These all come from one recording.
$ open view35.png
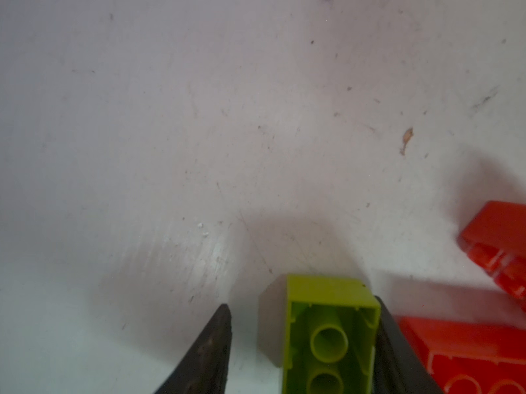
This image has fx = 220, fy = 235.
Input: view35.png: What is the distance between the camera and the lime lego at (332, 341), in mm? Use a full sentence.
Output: The distance from the camera to the lime lego at (332, 341) is 81 mm.
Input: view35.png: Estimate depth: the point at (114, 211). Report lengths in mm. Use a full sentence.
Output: Measured from the camera, the point at (114, 211) is 101 mm away.
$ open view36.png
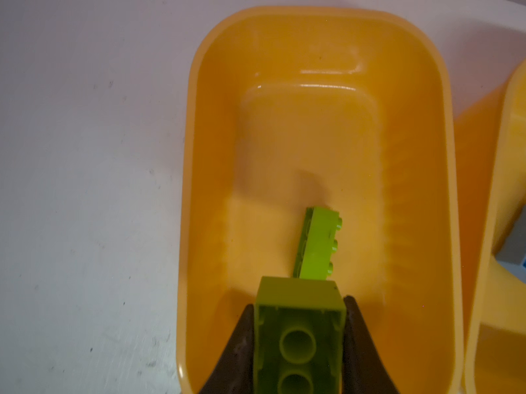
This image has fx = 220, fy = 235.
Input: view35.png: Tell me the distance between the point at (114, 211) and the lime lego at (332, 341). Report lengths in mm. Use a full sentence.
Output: The direct distance between the point at (114, 211) and the lime lego at (332, 341) works out to 102 mm.
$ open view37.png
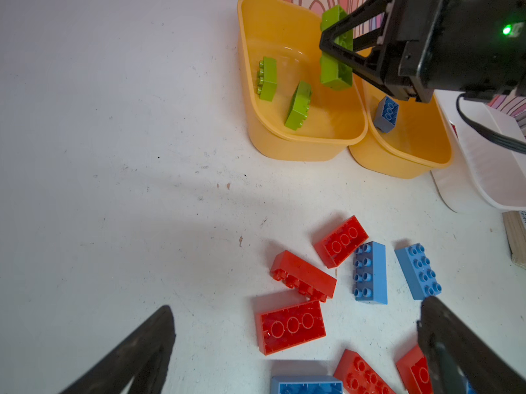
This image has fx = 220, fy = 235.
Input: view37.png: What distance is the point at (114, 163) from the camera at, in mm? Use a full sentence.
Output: The estimated depth of the point at (114, 163) from the camera is 246 mm.
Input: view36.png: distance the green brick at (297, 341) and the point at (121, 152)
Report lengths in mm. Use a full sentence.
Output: A string stretched from the green brick at (297, 341) to the point at (121, 152) would measure 206 mm.
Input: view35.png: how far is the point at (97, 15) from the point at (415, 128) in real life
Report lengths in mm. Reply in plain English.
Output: Straight-line distance, the point at (415, 128) to the point at (97, 15): 137 mm.
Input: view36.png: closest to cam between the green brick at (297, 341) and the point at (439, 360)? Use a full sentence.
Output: The nearer to the camera, of the green brick at (297, 341) and the point at (439, 360), is the green brick at (297, 341).
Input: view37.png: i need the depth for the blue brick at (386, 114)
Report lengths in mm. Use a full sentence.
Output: Relative to the camera, the blue brick at (386, 114) sits at a depth of 370 mm.
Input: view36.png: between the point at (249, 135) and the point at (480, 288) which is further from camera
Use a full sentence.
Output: Between the point at (249, 135) and the point at (480, 288), the object deeper in the scene is the point at (249, 135).
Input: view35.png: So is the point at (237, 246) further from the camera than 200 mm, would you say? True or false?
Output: False
